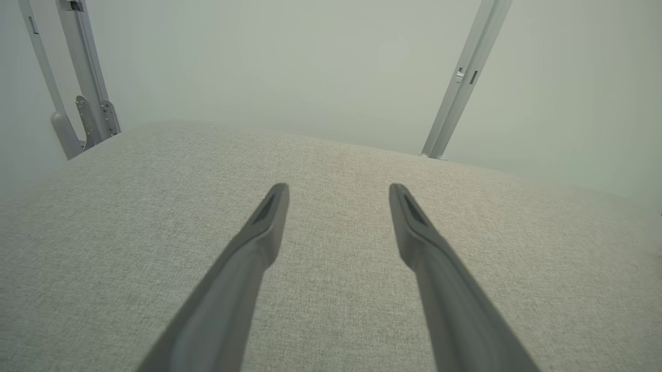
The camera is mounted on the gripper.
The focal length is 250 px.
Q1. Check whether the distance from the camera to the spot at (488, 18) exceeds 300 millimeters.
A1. Yep.

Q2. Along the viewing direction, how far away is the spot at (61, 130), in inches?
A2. 23.7 inches.

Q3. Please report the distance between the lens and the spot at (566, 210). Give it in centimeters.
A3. 38.1 centimeters.

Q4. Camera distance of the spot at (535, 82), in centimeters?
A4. 66.7 centimeters.

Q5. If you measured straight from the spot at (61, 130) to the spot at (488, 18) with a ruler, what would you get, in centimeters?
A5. 110.3 centimeters.

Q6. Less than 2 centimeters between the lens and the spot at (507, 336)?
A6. Nope.

